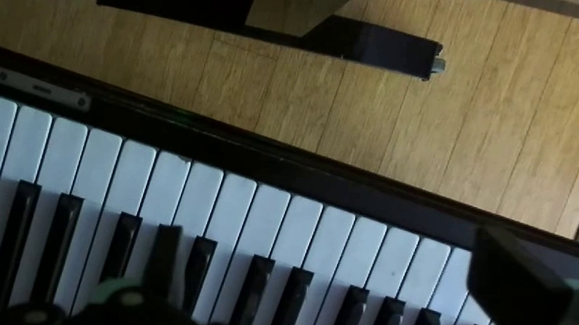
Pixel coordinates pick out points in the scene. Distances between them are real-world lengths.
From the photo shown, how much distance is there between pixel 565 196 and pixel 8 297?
4.174 feet

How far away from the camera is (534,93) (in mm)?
1275

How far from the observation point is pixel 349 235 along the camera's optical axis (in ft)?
1.192

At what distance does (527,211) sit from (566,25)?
1.366ft

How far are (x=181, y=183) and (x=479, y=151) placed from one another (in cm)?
105.1

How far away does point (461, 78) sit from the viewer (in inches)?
49.02

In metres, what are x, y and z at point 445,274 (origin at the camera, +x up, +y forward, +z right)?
(-0.076, 0.375, 0.104)

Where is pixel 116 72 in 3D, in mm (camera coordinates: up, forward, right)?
(192, 1111, -368)

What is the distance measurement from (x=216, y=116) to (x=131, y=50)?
226 millimetres

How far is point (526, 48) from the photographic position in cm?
126.0

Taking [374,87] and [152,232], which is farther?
[374,87]

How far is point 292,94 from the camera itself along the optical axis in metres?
1.181

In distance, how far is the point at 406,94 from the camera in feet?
4.027

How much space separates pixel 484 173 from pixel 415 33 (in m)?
0.354

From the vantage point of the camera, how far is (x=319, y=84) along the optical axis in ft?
3.900

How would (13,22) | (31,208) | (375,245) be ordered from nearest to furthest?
(31,208) < (375,245) < (13,22)

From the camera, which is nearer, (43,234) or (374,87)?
(43,234)

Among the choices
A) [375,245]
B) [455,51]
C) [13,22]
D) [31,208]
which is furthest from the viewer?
[455,51]

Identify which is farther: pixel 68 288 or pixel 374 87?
pixel 374 87

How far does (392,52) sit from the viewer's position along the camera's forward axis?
1154mm

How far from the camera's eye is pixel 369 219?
1.191 ft

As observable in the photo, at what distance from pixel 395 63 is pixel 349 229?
854 mm

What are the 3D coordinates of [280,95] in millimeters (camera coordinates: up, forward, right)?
(146, 1176, -22)
